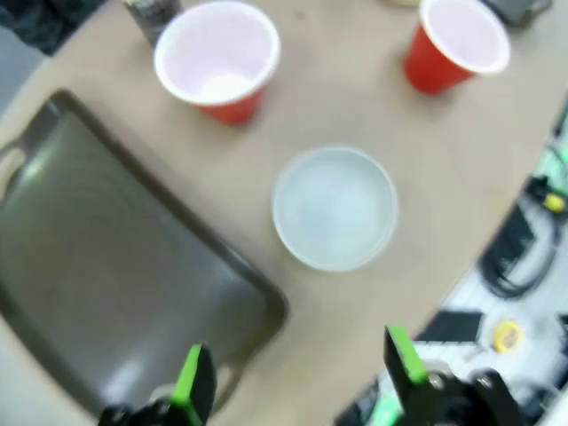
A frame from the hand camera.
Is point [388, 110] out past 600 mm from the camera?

no

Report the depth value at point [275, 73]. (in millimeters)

approximately 328 mm

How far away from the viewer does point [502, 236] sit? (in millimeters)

approximately 470 mm

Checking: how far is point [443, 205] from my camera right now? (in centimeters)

approximately 33.2 cm

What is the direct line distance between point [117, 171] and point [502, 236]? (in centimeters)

approximately 58.8 cm

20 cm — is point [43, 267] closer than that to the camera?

no

